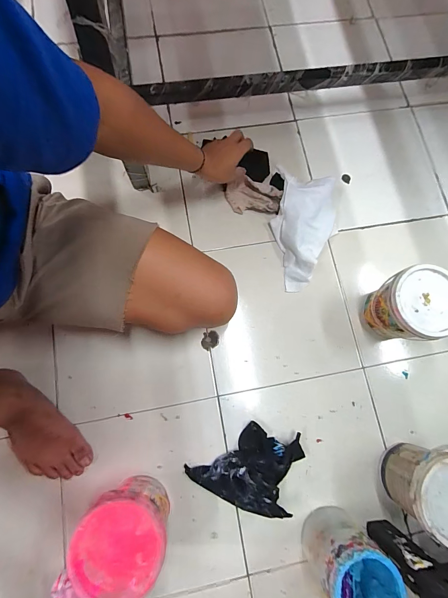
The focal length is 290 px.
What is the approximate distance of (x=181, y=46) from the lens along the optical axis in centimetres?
77.9

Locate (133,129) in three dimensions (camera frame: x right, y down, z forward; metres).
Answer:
(-0.110, -0.204, 0.354)

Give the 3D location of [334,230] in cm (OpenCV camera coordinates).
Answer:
(25.0, -15.3, 65.3)

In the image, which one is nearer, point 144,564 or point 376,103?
point 144,564

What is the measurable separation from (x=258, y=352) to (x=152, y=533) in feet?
1.089

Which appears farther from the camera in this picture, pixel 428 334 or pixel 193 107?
pixel 193 107

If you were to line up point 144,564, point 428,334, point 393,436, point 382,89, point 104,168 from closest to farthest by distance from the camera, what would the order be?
point 144,564 < point 428,334 < point 393,436 < point 104,168 < point 382,89

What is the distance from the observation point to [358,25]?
2.670 feet

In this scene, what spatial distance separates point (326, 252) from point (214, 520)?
1.843ft

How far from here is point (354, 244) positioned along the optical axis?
2.139 ft

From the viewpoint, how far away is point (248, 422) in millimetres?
543

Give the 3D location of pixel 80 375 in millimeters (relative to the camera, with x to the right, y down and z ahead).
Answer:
(-278, 151, 561)

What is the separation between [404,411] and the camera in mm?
567

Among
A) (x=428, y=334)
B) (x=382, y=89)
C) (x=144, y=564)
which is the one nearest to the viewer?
(x=144, y=564)

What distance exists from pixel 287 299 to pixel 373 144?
1.472 ft

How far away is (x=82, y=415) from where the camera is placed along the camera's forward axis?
54.4cm

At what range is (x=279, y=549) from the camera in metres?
0.499

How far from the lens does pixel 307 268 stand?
1.960ft

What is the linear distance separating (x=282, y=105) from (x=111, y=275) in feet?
2.012

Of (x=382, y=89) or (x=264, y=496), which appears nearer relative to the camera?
(x=264, y=496)

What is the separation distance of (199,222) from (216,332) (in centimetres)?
25.3

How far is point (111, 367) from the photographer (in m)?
0.570

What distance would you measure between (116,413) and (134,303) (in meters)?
0.253
